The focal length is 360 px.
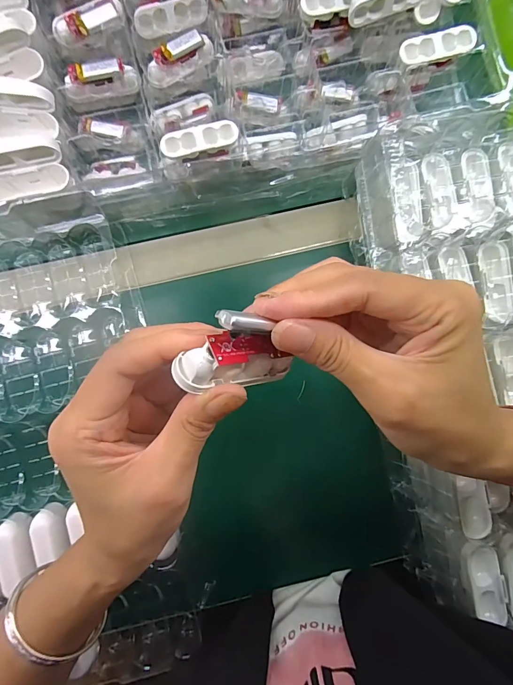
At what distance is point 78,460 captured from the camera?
0.16 metres

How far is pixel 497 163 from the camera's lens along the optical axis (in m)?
0.29

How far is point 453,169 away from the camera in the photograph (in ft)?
0.95

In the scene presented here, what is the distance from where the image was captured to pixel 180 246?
34.4 centimetres

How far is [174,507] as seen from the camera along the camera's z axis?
161mm

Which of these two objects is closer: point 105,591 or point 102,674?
point 105,591

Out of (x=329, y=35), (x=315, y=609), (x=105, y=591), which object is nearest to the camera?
(x=105, y=591)

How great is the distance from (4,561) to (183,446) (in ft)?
0.85

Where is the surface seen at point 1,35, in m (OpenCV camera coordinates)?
(-0.192, -0.231, 0.271)

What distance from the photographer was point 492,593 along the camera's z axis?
10.76 inches

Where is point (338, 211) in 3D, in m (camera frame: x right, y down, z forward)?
(0.079, -0.125, 0.343)

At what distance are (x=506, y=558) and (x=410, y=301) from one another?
254mm

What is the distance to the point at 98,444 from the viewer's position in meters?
0.16

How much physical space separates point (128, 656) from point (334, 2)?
22.65 inches

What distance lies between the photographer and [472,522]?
27.0 cm

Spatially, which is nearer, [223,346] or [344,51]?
[223,346]

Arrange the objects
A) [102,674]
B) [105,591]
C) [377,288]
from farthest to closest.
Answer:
[102,674] > [105,591] > [377,288]

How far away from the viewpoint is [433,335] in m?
0.15

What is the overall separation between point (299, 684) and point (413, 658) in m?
0.07

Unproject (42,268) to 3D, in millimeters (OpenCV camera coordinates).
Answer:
(-198, -68, 332)

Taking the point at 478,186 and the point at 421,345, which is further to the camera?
the point at 478,186

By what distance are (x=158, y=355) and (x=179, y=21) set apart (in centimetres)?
32.9

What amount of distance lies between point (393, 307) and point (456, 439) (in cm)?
6.3
